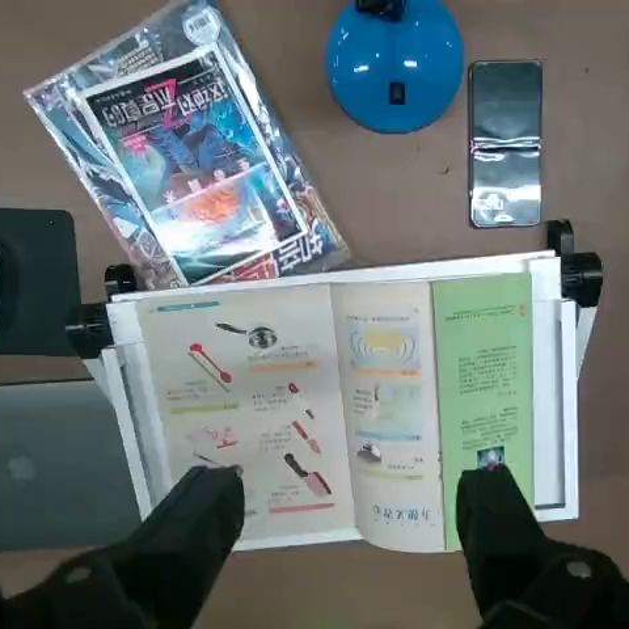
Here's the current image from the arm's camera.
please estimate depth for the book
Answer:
about 0.440m
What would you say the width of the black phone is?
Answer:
about 0.076m
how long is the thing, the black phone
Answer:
about 0.166m
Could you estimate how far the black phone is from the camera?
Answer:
about 0.528m
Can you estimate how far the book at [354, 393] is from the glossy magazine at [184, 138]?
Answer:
about 0.308m
